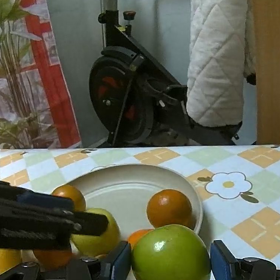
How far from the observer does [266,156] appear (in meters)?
0.36

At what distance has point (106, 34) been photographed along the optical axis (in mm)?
1228

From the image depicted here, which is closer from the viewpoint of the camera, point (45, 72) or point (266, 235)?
point (266, 235)

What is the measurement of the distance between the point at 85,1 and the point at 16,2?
611 millimetres

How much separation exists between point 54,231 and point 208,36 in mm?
631

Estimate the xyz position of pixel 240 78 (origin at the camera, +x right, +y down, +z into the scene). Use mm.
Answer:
(257, -169, 684)

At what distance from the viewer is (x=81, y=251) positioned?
0.810 ft

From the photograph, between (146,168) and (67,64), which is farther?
(67,64)

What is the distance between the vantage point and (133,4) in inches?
54.50

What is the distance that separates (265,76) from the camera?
1.589ft

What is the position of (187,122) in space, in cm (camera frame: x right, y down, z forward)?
(17.7, -6.8, 103.8)

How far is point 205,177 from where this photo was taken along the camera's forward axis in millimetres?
347

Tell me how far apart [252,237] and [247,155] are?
0.516 feet

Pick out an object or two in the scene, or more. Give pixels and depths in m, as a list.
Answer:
- green apple [171,264]: 0.119 m

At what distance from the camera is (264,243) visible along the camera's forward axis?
0.23 metres

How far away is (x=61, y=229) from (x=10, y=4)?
1.07 metres

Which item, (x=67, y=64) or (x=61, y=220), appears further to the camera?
(x=67, y=64)

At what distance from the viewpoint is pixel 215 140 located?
1.06m
